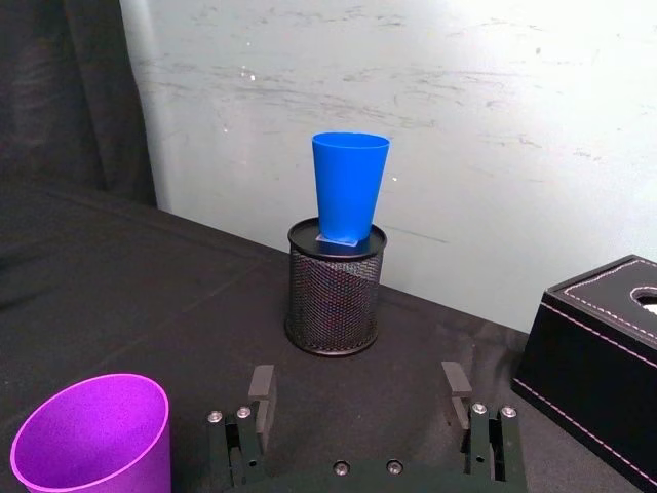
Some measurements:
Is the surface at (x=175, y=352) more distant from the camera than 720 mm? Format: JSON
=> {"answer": false}
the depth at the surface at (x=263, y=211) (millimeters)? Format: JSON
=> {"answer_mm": 898}
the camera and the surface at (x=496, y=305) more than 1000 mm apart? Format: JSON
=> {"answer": false}
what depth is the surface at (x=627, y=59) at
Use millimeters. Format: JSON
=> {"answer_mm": 469}
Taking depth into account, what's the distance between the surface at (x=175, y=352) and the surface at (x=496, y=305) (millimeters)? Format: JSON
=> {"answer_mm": 526}
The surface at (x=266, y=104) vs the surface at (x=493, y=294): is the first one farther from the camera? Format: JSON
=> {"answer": true}
